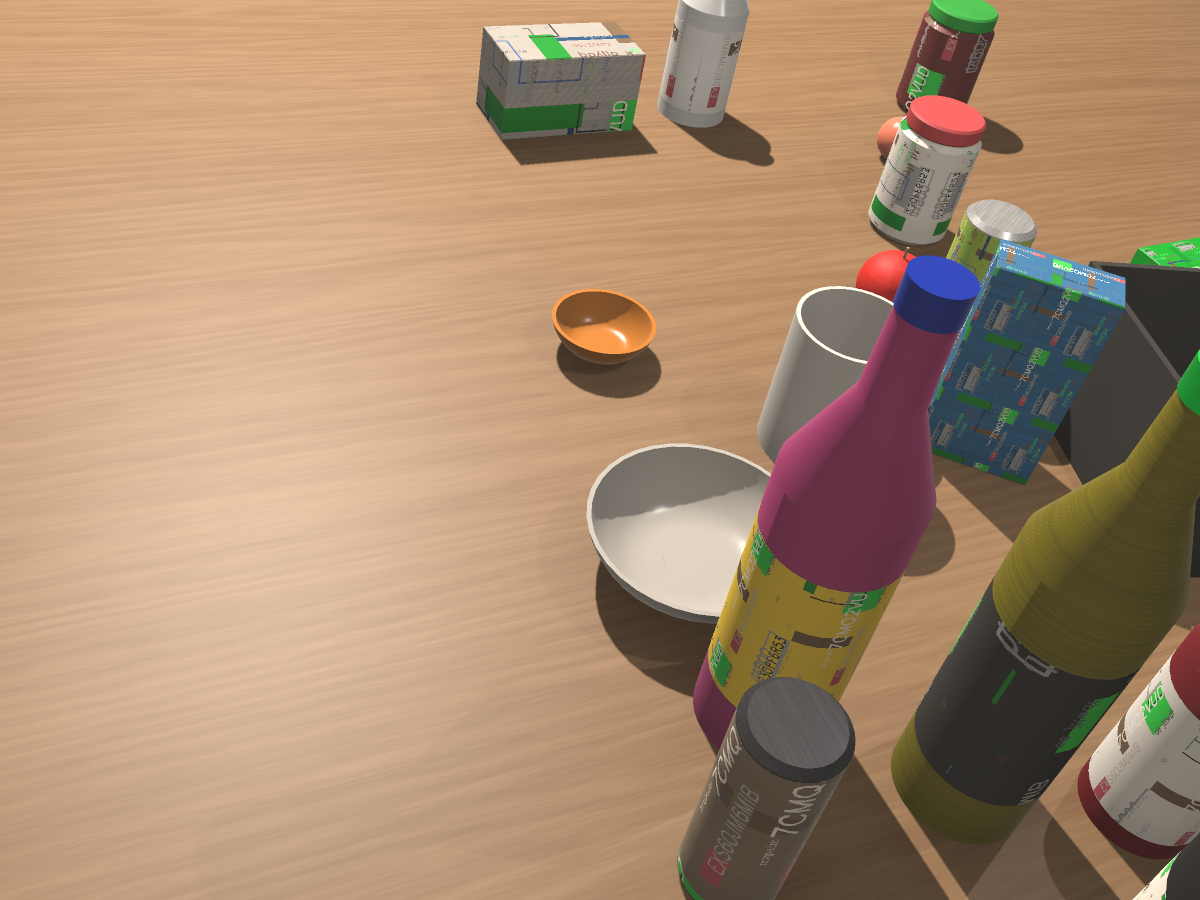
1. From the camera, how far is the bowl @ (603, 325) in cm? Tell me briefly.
Roughly 90.9 cm.
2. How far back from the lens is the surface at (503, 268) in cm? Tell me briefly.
95.2 cm, roughly.
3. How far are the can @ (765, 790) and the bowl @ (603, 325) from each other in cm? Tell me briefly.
Estimated: 47.6 cm.
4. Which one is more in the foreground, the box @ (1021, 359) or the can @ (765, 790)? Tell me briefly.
The can, by the look of it.
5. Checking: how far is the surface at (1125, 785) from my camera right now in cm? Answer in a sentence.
It's roughly 62.9 cm from the lens.
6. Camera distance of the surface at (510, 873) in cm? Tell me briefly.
58.2 cm, roughly.
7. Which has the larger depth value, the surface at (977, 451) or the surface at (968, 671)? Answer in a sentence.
It's the surface at (977, 451).
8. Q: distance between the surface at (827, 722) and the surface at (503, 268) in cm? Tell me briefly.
About 54.2 cm, straight-line.
